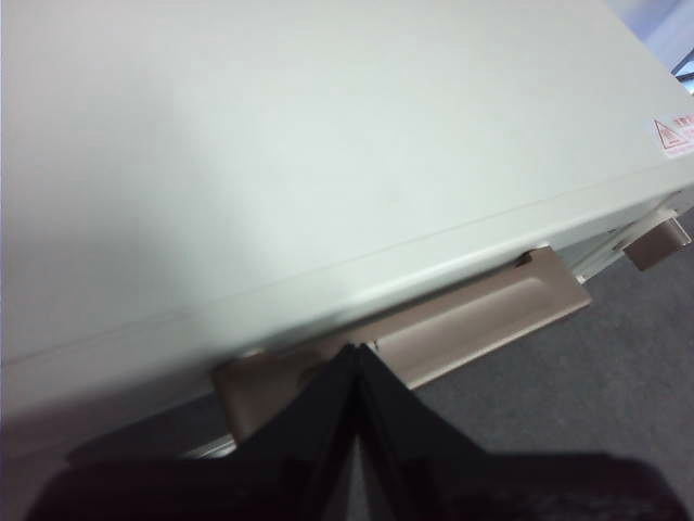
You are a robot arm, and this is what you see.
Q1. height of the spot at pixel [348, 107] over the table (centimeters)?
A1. 0.0

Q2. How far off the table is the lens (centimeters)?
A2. 11.8

